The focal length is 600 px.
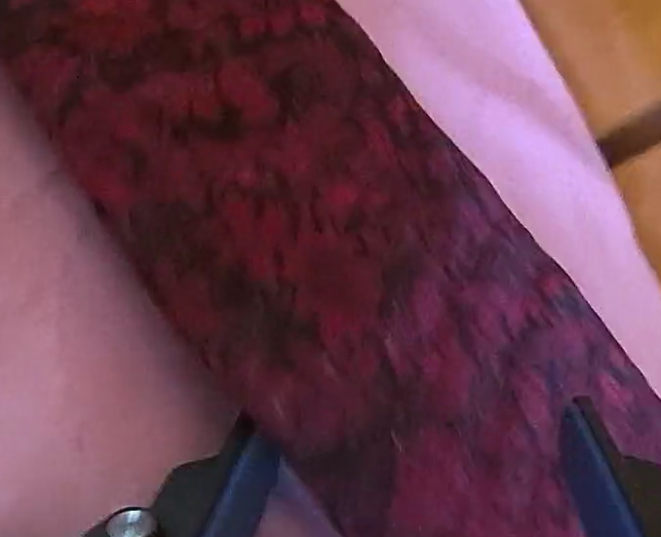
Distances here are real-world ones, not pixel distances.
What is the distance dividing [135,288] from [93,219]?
0.053 ft

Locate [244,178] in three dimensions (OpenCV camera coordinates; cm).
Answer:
(-1.9, -1.9, 12.7)

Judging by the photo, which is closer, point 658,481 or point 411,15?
point 658,481

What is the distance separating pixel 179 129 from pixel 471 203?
0.088 metres

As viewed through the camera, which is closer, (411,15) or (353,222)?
(353,222)

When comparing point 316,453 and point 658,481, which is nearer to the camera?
point 658,481

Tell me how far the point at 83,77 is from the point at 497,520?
0.445 feet

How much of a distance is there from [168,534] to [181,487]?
0.036 ft

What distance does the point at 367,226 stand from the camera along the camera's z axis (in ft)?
0.466

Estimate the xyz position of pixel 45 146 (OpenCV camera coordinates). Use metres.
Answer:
(-0.059, -0.024, 0.111)

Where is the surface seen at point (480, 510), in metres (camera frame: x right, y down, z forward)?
(0.034, 0.057, 0.130)

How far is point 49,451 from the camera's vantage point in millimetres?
93

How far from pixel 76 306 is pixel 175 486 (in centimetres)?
4.0

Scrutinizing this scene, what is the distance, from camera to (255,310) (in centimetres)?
11.9

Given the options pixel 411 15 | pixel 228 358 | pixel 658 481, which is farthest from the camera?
pixel 411 15

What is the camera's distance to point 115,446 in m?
0.101

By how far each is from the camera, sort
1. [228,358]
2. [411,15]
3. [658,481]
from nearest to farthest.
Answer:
[658,481], [228,358], [411,15]

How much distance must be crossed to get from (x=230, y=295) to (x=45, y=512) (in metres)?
0.055

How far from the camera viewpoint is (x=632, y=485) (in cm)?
8.1

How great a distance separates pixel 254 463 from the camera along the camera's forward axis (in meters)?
0.099

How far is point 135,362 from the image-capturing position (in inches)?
4.32

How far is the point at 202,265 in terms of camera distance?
116 millimetres

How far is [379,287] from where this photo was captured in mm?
138
